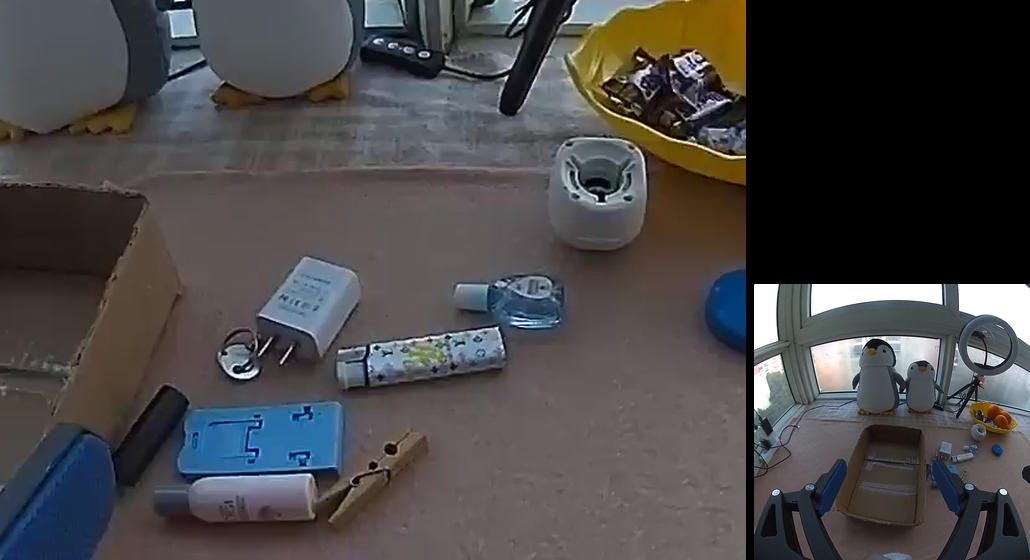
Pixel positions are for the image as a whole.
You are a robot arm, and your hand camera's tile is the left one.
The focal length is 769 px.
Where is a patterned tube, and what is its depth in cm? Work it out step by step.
Location: (423, 356)
Opposite edges: (334, 371), (506, 347)
Span in pixels = √((506 - 334)² + (371 - 347)²) = 174 px
True span ≈ 8.4 cm
Distance from the camera = focal length · true span / span in pixels = 769 · 8.4 / 174 = 37.1 cm
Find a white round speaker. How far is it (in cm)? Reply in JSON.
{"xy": [596, 195], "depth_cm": 41.2}
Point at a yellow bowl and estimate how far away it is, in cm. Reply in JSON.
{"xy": [603, 65], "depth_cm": 51.2}
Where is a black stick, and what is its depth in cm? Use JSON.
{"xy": [153, 432], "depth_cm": 33.5}
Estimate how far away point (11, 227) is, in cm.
41.5
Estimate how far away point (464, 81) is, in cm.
57.2
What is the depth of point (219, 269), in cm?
43.2
